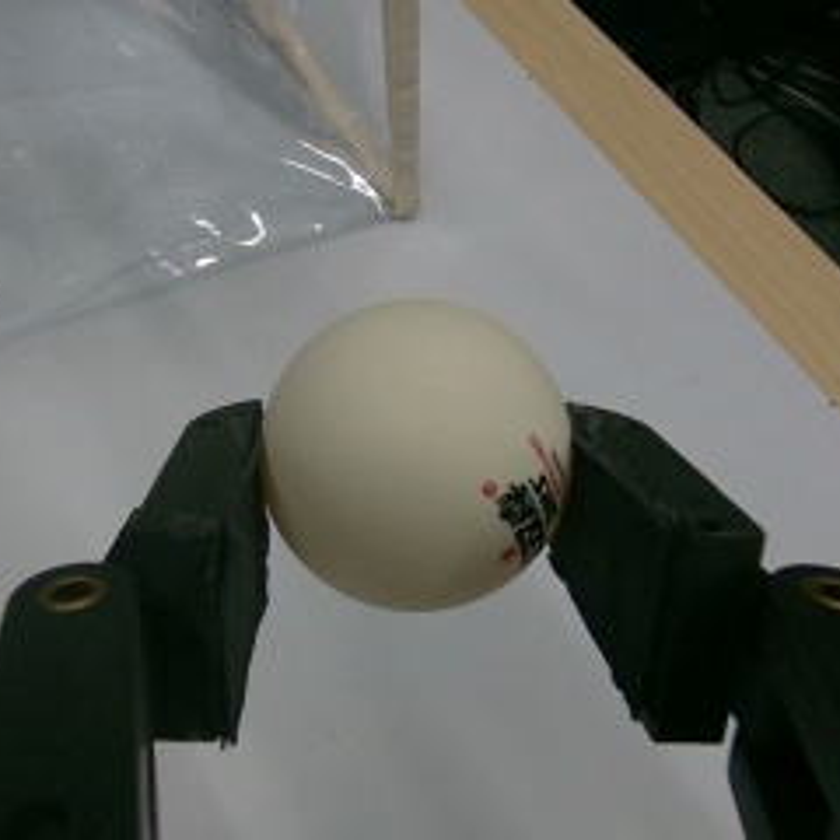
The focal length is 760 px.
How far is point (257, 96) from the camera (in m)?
0.32
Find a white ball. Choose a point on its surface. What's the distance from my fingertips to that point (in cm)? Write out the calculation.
Where the fingertips would meet: pixel (408, 477), depth ≈ 11.2 cm
White ball: pixel (414, 453), depth ≈ 7.8 cm
Ahead = object depth - fingertip depth = 7.8 - 11.2 = -3.4 cm
Right of the fingertips ≈ -0.2 cm
Down from the fingertips ≈ -0.5 cm
Straight-line distance = sqrt(ahead^2 + right^2 + down^2) = sqrt((-3.4)^2 + (-0.2)^2 + (-0.5)^2) = 3.4 cm
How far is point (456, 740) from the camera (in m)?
0.20
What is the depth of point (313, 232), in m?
0.28
